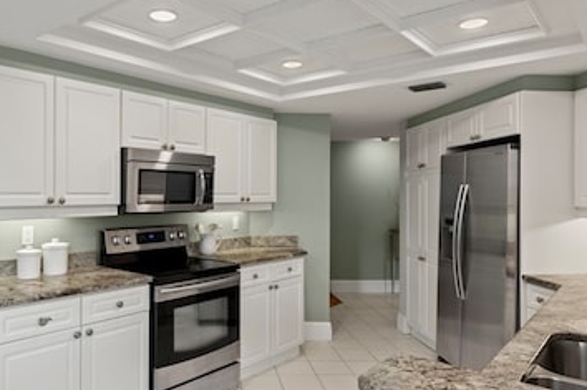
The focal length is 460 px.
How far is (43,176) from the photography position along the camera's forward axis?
259cm

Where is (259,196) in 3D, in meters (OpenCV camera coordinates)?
(-0.34, 0.02, 4.27)

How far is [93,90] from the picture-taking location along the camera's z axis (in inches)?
113

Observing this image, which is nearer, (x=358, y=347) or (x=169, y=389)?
(x=169, y=389)

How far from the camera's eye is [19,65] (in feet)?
8.32

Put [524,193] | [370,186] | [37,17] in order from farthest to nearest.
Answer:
1. [370,186]
2. [524,193]
3. [37,17]

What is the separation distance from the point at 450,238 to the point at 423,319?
1110 mm

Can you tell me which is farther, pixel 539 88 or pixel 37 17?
pixel 539 88

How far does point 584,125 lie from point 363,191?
4066mm

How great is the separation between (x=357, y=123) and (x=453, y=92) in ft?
5.45

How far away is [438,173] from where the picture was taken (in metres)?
4.42

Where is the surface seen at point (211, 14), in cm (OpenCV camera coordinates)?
(-45, -97, 243)

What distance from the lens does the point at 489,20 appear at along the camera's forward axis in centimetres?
277

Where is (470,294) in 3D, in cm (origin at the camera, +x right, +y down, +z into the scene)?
(131, 76, 372)

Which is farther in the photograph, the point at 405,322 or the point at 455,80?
the point at 405,322

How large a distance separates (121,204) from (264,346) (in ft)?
5.59

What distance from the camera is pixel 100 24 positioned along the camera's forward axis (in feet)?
8.26

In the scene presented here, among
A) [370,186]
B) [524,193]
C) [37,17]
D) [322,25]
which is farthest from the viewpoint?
[370,186]

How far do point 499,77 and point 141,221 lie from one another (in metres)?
2.85

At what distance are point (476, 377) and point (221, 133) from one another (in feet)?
10.2

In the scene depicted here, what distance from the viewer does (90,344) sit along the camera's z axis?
249cm

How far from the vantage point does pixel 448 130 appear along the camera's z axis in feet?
14.1

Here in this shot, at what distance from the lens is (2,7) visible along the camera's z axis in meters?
1.97
